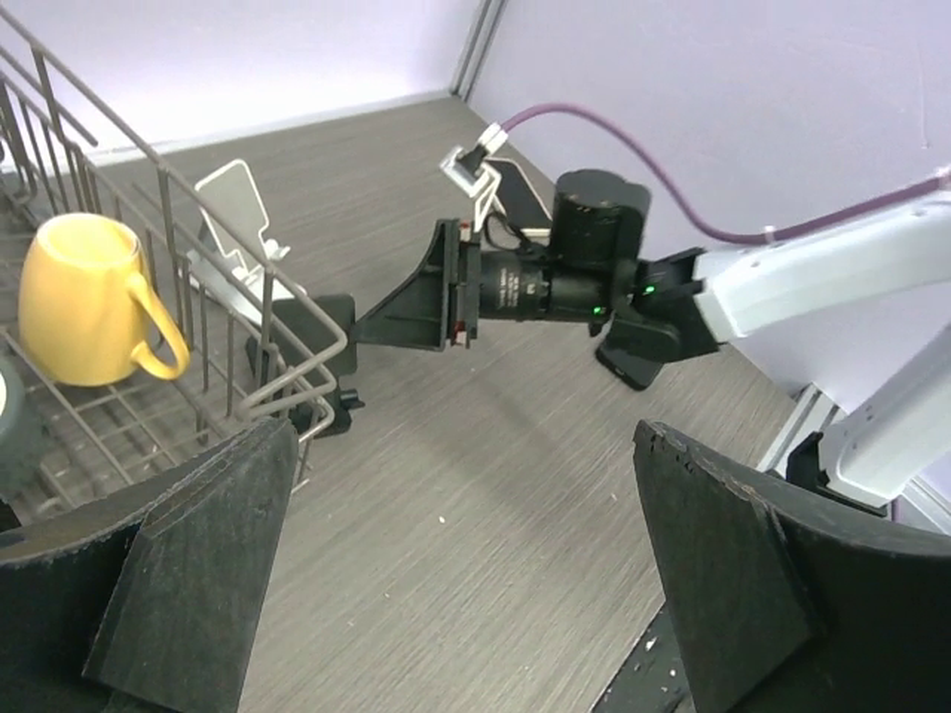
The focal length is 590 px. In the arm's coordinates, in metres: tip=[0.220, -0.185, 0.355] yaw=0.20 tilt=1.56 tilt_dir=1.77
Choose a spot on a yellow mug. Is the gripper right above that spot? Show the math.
Yellow mug: pixel (91, 300)
Spot straight below the gripper: (303, 680)
Error right in the image ≈ -0.183 m
Error up in the image ≈ 0.186 m
Image right, in the arm's axes = (cos(yaw), sin(yaw)) = (cos(0.20), sin(0.20)) = (0.980, 0.199)
Image up, in the arm's axes = (-sin(yaw), cos(yaw)) = (-0.199, 0.980)
Move = error right × image right + error up × image up = -0.183 × (0.980, 0.199) + 0.186 × (-0.199, 0.980) = (-0.216, 0.146) m
Goal = tip + move = (0.220, -0.185) + (-0.216, 0.146) = (0.004, -0.039) m
Length of the move = √((-0.216)² + 0.146²) = 0.261 m
Lined up (within 0.02 m)? 0.261 ≥ 0.02, so no
